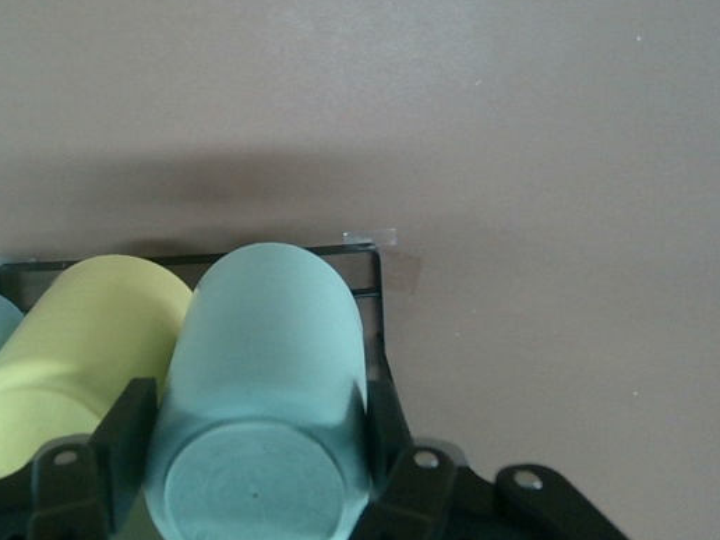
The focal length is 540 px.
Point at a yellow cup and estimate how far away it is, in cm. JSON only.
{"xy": [74, 362], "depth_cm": 16.8}
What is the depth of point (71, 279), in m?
0.215
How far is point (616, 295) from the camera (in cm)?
32.2
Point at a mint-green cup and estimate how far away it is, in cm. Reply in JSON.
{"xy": [263, 362], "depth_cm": 13.9}
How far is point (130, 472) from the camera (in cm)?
12.9
